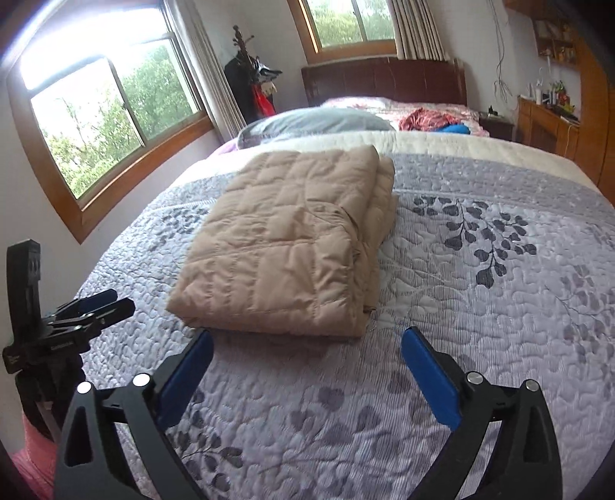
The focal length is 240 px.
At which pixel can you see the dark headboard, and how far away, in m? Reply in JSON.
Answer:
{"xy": [384, 77], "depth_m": 1.827}

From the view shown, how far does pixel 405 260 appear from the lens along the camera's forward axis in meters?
0.267

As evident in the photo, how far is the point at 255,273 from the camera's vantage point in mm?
197

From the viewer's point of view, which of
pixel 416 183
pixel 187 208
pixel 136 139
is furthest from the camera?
pixel 136 139

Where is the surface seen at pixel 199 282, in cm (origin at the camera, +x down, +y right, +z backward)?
(2.0, -10.6, -21.5)

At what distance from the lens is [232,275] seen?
0.668 ft

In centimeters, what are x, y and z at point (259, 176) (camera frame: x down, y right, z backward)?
(-12.1, -6.8, -31.4)

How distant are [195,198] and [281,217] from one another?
475 mm

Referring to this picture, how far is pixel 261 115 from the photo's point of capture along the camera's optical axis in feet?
6.618

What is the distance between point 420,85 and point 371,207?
101.35 inches

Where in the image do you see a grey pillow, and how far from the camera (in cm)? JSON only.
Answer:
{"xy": [311, 123], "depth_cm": 90.6}

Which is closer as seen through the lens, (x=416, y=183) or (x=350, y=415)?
(x=350, y=415)

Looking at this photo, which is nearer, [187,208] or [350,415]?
[350,415]

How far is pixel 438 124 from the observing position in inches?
44.71

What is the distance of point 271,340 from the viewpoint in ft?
0.794

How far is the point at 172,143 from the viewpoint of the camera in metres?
1.438

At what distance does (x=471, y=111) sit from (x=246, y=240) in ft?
8.575

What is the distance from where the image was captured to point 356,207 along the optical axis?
0.691ft

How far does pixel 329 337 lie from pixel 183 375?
170 millimetres
